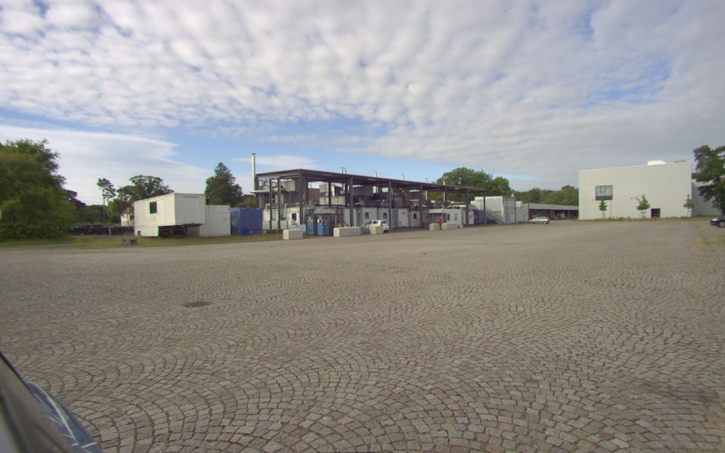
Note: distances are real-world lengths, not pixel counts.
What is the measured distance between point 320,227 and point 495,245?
21982 mm

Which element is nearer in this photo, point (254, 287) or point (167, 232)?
point (254, 287)

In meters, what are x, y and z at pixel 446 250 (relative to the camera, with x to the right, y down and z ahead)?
(4.02, 1.12, 16.92)

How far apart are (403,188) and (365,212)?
11.2 meters

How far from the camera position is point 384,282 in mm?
9819

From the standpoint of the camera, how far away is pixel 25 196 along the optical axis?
109 ft

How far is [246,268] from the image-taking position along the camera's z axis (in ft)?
44.8

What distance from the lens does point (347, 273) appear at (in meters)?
11.5

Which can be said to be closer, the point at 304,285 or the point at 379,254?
the point at 304,285

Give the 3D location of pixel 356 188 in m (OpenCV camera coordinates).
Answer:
(-0.07, -4.83, 51.60)

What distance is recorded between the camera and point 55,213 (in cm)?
4322

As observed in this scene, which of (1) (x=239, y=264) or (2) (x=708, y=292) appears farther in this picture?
(1) (x=239, y=264)

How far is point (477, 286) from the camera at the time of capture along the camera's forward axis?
8643 mm

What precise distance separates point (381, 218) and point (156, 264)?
130 feet

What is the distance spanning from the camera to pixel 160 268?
14445mm

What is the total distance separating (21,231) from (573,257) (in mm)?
41893

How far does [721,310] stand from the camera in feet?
19.4

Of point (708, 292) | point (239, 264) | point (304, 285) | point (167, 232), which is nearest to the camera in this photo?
point (708, 292)

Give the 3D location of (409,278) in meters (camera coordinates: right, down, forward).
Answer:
(1.42, 1.39, 10.24)

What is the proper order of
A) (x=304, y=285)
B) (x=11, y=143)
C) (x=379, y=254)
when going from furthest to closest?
(x=11, y=143) → (x=379, y=254) → (x=304, y=285)

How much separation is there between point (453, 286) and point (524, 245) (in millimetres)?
11574

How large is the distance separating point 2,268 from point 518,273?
61.5 feet

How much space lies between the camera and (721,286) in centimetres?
751
